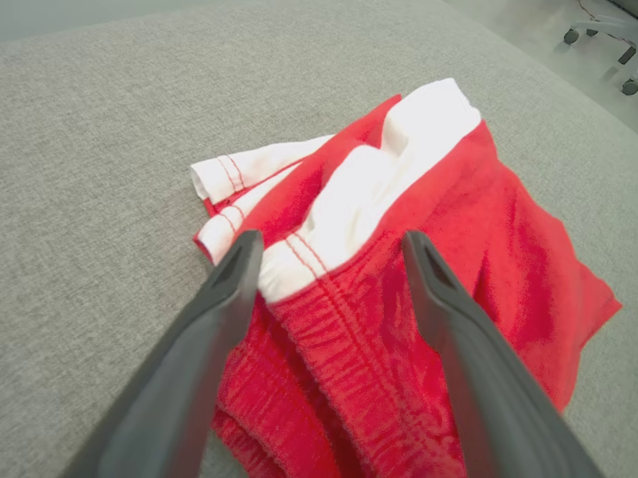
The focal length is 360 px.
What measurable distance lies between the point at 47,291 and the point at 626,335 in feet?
0.936

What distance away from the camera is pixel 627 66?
1466mm

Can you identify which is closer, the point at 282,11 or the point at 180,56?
the point at 180,56

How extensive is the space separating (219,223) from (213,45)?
0.171m

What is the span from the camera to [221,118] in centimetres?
18.9

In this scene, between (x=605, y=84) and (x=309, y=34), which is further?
(x=605, y=84)

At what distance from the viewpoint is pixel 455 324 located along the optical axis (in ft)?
0.238

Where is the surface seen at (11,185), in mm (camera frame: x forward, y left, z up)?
(135, 122, 21)

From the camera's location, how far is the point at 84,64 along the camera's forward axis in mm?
193

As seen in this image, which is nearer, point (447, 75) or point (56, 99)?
point (56, 99)

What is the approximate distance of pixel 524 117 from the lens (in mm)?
303

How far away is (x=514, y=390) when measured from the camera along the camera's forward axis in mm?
62

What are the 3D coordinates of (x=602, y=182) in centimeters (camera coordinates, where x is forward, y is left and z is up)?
(28.4, -23.6, 4.7)

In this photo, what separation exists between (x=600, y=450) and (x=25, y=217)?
0.263 metres

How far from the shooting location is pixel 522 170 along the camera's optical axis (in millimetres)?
252

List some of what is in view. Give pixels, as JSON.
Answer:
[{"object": "elastic waistband", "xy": [335, 313]}]

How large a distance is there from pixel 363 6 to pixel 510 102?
173 millimetres

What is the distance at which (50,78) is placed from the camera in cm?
18.1
